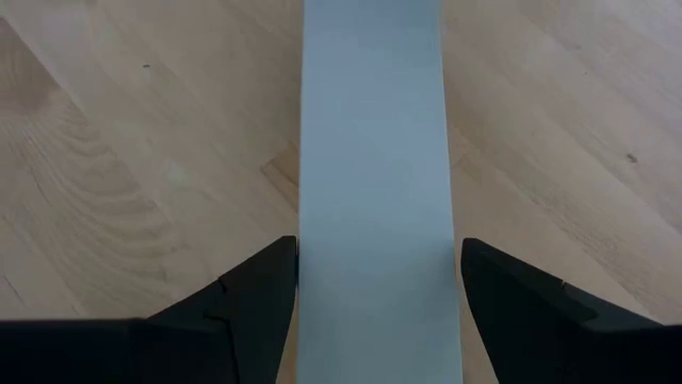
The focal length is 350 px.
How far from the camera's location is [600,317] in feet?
0.198

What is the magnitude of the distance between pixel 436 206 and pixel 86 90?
0.550ft

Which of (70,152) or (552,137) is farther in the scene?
(552,137)

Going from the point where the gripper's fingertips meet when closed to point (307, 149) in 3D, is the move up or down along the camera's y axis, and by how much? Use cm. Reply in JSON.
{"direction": "up", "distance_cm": 3.2}

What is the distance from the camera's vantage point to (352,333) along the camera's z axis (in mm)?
100

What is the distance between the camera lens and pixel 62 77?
0.534 ft

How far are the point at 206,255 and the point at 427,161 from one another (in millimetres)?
98

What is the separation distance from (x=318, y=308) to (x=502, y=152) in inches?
5.30

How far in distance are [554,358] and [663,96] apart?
221 mm

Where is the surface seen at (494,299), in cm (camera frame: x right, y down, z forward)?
(3.7, 2.6, 8.4)

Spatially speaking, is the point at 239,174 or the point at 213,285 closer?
the point at 213,285

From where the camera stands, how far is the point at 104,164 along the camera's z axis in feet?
0.500

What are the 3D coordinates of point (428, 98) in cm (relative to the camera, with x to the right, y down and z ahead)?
(2.9, -3.2, 11.8)

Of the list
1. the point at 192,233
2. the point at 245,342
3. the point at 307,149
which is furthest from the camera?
the point at 192,233

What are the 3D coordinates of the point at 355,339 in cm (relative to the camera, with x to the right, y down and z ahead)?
(0.4, 4.2, 10.0)

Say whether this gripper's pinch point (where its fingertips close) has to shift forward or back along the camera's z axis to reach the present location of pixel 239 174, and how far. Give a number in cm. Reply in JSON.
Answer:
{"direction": "forward", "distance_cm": 4.7}

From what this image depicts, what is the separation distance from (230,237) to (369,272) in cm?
7.1

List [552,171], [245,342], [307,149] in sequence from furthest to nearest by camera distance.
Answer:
[552,171], [307,149], [245,342]

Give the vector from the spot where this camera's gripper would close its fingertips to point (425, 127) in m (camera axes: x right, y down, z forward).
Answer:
(0.017, -0.040, 0.006)

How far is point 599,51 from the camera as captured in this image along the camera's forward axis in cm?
20.9

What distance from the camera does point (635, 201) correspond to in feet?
0.588

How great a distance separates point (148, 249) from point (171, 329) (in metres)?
0.117

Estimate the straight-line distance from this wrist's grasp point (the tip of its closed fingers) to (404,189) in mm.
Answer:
22

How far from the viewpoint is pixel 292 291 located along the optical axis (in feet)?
0.317

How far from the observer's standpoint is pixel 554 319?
0.210 feet

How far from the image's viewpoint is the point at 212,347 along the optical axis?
0.175ft
